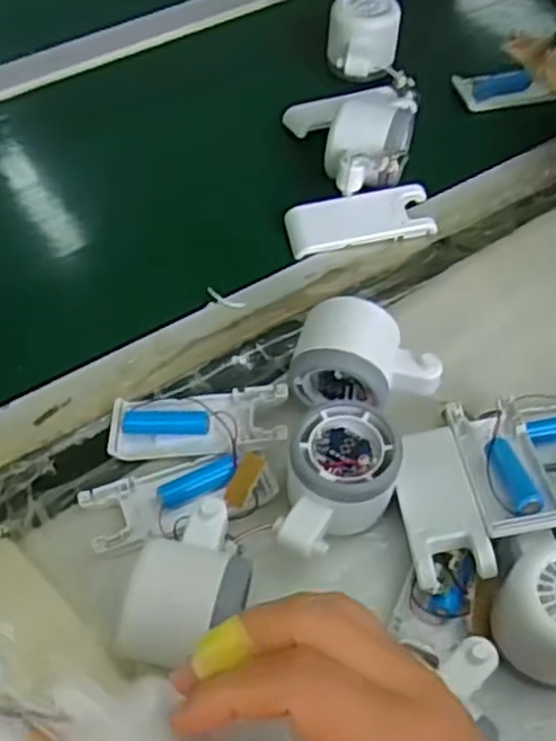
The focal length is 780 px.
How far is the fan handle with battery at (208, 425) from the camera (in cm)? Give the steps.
Endpoints: (107, 450), (285, 429)
Physical size ≈ 10.5 cm
Size in pixels = √((285 - 107)² + (450 - 429)²) = 179 px
Distance = focal length × physical size / size in pixels = 780 × 10.5 / 179 = 45.8 cm
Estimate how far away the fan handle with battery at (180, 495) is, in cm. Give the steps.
Endpoints: (80, 507), (264, 461)
Physical size ≈ 10.4 cm
Size in pixels = √((264 - 80)² + (507 - 461)²) = 190 px
Distance = focal length × physical size / size in pixels = 780 × 10.4 / 190 = 42.7 cm
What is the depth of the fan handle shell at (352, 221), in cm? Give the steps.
Endpoints: (289, 246), (432, 218)
Physical size ≈ 10.4 cm
Size in pixels = √((432 - 289)² + (246 - 218)²) = 146 px
Distance = focal length × physical size / size in pixels = 780 × 10.4 / 146 = 55.6 cm
